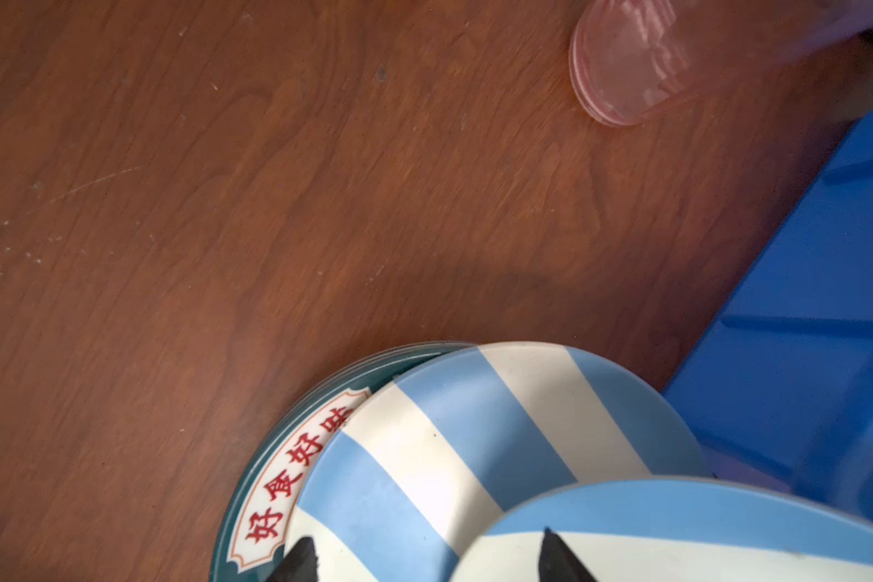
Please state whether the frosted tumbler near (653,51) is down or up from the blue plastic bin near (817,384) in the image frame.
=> up
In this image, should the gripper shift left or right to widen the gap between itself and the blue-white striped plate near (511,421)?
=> left
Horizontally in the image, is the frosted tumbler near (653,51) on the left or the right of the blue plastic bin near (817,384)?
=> left
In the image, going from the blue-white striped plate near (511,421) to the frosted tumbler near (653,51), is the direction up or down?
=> up
